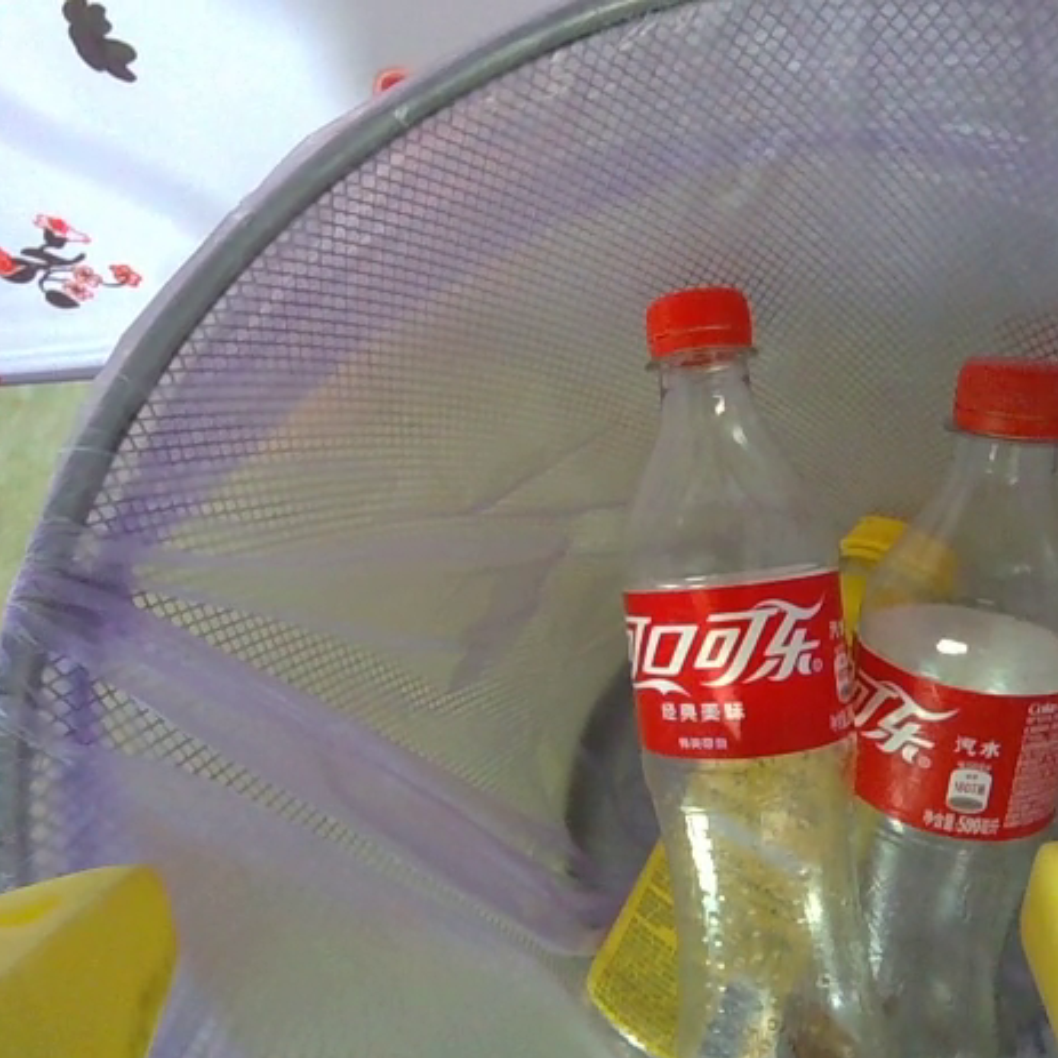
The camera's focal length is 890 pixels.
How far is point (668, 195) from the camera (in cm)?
23.2
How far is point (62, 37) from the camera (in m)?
0.44
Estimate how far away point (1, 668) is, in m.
0.16
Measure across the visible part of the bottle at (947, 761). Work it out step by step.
Actual size ≈ 19.2 cm
Opposite edges: (889, 1023), (1037, 363)
Size in the image = √((1037 − 889)² + (1023 − 363)²) = 676 px
